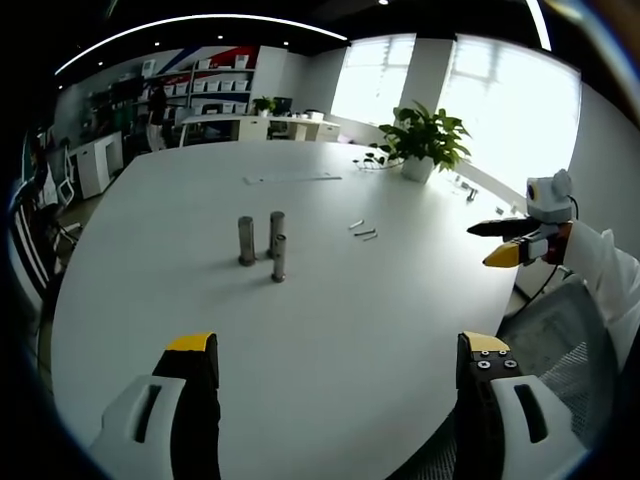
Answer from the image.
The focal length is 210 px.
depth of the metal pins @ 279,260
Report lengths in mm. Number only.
239
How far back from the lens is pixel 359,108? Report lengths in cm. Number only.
323.2
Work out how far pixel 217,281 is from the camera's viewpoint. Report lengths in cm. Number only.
23.2
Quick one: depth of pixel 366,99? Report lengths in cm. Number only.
305.7
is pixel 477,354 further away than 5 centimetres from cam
yes
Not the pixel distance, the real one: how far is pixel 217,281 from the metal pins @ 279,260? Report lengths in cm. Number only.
8.6
